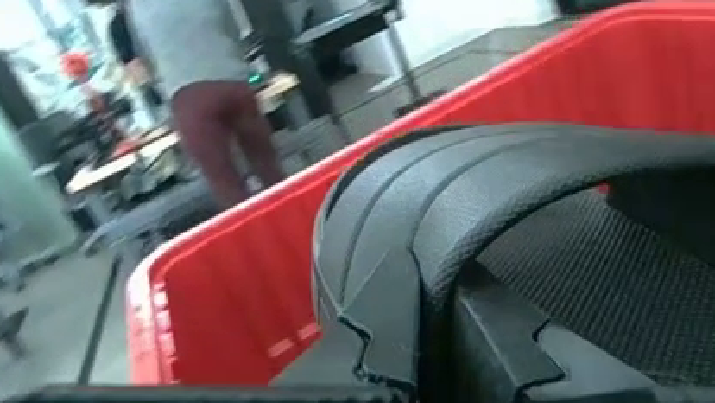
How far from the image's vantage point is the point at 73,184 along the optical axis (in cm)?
304.4

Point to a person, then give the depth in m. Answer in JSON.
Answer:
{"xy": [194, 52], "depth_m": 2.627}

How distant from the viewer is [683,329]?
0.146 meters

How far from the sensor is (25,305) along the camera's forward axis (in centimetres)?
434.1

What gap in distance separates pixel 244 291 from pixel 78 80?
3089 mm

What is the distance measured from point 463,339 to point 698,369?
98 mm

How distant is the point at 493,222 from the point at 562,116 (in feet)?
1.770

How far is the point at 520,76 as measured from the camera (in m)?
0.555

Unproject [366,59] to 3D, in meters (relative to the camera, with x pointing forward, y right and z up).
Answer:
(4.507, 0.076, 1.153)

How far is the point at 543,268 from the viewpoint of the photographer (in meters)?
0.165

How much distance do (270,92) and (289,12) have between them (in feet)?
2.394

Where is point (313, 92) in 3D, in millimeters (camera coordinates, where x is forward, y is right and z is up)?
(3518, -279, 691)

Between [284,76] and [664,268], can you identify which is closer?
[664,268]

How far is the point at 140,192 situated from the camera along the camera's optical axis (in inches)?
132.43

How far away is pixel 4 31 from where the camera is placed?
3.995 m

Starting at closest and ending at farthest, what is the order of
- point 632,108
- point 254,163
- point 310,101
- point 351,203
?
point 351,203
point 632,108
point 254,163
point 310,101

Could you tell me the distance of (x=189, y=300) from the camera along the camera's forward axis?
485 millimetres

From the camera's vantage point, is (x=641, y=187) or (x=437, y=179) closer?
(x=437, y=179)
